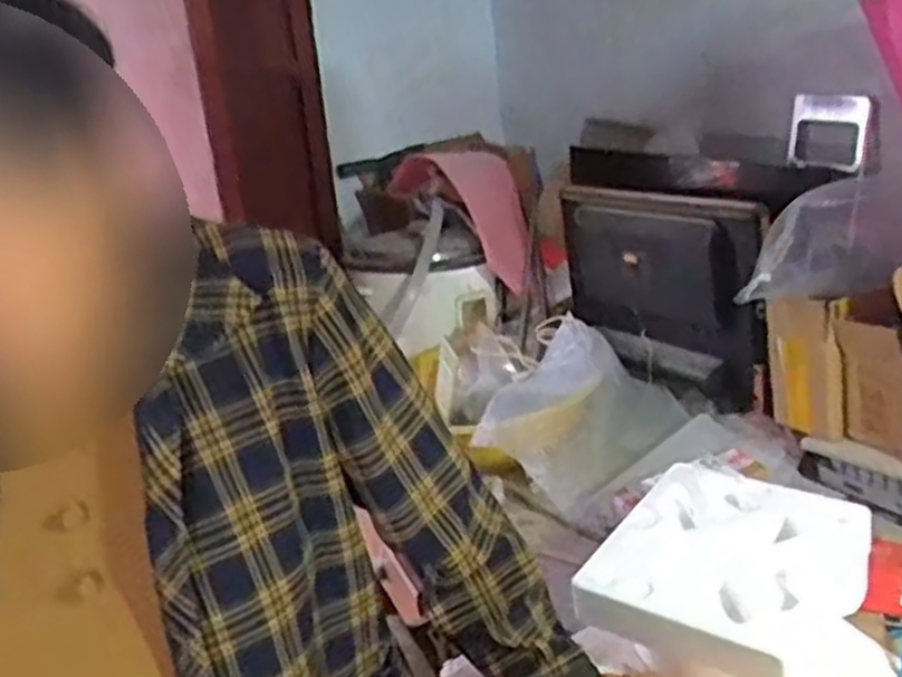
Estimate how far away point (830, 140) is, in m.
1.184
